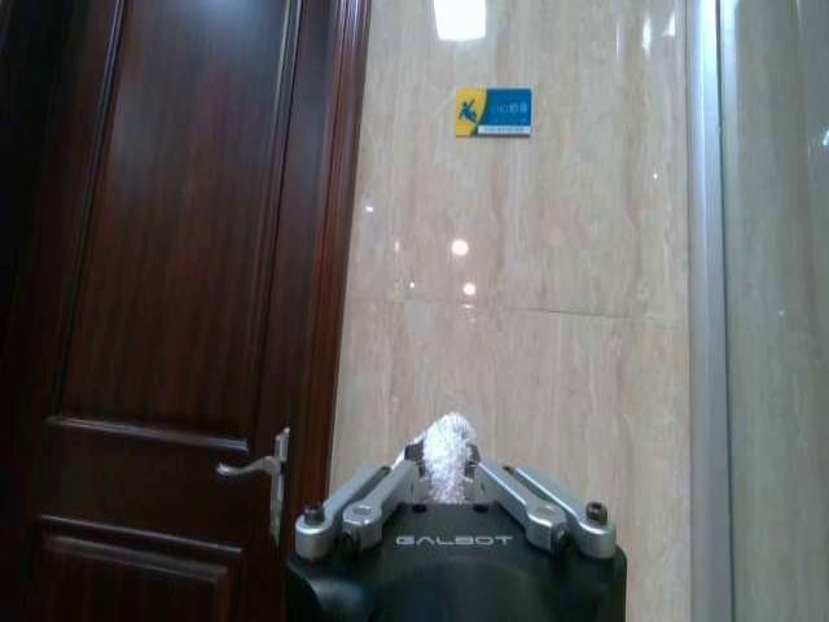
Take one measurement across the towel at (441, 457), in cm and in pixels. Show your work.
True span ≈ 2.3 cm
Edge pixels: (422, 457), (472, 457)
Span in the image = 472 − 422 = 50 px
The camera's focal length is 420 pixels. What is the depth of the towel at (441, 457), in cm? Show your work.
Distance = focal length × true span / span in the image = 420 × 2.3 / 50 = 19.3 cm
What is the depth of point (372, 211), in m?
0.686
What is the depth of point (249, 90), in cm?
86.4
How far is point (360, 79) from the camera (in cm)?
72.1
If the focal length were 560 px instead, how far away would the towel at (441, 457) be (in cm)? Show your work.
Distance = focal length × true span / span in the image = 560 × 2.3 / 50 = 25.8 cm
